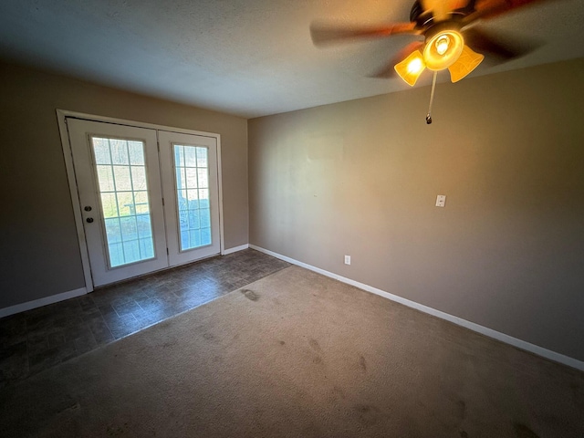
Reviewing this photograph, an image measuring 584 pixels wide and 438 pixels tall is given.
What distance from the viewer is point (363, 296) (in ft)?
9.07

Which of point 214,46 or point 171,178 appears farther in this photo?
point 171,178

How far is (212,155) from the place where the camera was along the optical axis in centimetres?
354

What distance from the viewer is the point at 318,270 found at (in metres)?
3.36

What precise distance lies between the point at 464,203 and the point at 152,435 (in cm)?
292

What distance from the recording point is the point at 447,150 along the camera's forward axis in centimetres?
213

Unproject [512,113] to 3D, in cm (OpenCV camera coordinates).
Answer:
(182, -87, 183)

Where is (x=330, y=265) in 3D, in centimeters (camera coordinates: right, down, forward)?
(56, 67, 321)

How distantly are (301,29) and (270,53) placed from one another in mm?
372

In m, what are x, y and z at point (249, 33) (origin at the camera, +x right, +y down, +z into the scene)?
(-0.27, -1.19, 1.42)

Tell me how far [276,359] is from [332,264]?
164 centimetres

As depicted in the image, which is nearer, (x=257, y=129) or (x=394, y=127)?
(x=394, y=127)

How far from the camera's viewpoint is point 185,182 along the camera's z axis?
3318 mm

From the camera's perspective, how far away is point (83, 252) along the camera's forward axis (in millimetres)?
2547

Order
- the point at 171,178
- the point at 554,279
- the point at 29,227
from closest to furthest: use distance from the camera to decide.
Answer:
the point at 554,279, the point at 29,227, the point at 171,178

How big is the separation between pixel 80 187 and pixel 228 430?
109 inches

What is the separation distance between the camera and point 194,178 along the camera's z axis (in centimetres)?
341

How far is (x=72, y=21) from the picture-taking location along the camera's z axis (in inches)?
52.7

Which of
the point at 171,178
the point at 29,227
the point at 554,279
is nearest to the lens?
the point at 554,279

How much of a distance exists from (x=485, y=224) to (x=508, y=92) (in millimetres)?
1114

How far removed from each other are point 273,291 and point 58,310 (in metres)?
2.24

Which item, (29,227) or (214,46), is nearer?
(214,46)

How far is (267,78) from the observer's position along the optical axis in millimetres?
2129
